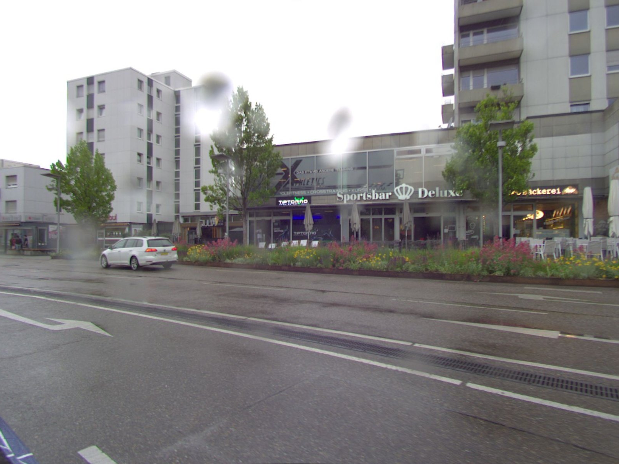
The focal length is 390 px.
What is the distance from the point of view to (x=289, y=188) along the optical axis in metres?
28.6

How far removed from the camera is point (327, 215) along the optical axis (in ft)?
115

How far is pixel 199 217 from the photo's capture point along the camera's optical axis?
42.7m

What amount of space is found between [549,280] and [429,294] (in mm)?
3958

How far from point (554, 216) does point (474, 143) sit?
40.1 feet

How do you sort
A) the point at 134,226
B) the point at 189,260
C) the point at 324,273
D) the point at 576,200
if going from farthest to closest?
the point at 134,226
the point at 576,200
the point at 189,260
the point at 324,273

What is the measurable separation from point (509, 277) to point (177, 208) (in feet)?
147

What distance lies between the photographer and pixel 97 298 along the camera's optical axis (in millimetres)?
9201

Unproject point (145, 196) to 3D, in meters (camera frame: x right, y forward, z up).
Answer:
(-19.20, 44.60, 4.02)

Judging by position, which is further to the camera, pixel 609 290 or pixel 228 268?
pixel 228 268

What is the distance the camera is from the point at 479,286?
10504mm

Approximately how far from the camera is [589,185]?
21523 millimetres

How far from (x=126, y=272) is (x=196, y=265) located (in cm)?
317

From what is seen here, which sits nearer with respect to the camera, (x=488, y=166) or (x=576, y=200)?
(x=488, y=166)

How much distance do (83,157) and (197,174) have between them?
18051mm

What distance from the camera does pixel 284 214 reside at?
33302mm

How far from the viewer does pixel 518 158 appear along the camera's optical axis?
64.0 ft

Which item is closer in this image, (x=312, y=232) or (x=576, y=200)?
(x=576, y=200)

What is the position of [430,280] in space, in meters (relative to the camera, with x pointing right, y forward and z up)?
(3.62, 11.73, -1.42)

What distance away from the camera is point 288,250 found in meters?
16.0

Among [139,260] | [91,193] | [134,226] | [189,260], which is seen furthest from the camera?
[134,226]

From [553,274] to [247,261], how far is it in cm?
1137

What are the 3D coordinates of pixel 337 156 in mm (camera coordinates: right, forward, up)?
(2003, 27412, 5179)
